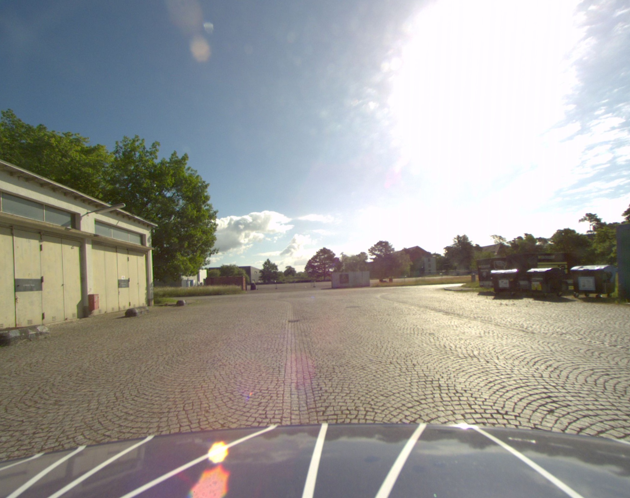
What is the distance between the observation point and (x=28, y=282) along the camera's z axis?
11093 millimetres

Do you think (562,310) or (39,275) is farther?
(39,275)

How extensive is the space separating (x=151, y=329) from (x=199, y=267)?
15278mm

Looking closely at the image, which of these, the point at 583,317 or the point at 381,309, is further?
the point at 381,309

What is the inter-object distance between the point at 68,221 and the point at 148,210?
492 inches

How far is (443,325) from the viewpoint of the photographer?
29.0ft

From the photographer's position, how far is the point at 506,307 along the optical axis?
11.9m

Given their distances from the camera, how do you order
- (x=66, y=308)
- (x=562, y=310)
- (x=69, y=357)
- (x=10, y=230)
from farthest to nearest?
(x=66, y=308) > (x=10, y=230) > (x=562, y=310) > (x=69, y=357)

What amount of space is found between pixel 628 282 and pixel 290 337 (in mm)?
13199

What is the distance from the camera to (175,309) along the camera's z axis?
18.1 m

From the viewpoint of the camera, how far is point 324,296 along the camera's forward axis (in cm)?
2509

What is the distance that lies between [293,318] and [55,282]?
9850mm

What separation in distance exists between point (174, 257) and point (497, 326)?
22752mm

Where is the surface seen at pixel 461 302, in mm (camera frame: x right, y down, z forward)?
(7571, 2796, 14429)

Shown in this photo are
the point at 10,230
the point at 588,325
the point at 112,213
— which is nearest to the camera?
the point at 588,325

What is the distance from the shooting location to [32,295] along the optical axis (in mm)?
11173

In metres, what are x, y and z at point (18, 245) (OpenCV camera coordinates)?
(-10.58, -0.08, 10.92)

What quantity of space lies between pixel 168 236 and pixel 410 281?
35334 mm

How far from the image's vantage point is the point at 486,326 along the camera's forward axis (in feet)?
28.0

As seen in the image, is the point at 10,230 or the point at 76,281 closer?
the point at 10,230

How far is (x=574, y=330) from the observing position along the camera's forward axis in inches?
286

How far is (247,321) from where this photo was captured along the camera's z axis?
39.3ft

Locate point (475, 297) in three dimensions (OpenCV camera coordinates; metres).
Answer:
(9.37, 2.85, 16.35)
